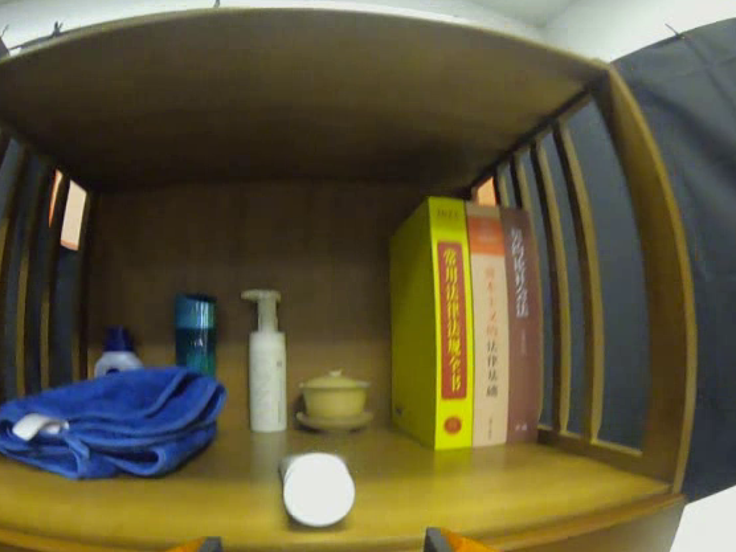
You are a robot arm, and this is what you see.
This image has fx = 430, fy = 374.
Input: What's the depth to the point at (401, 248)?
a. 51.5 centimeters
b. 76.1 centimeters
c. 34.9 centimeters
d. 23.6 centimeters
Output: a
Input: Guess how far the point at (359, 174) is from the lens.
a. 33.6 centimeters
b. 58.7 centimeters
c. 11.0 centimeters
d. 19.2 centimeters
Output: b
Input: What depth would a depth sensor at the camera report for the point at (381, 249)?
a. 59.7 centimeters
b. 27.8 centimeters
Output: a
